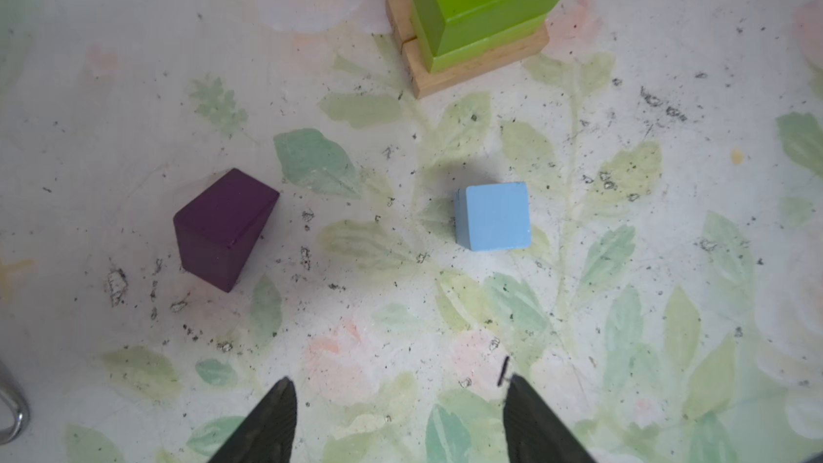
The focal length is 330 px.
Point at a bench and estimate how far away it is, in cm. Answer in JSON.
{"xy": [478, 69], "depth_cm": 17.7}
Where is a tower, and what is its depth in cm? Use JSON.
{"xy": [478, 15], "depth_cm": 13.2}
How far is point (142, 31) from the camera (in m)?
0.180
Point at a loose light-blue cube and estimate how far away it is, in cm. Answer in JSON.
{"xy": [492, 217], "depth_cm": 15.6}
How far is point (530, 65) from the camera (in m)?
0.188
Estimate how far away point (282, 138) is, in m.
0.182
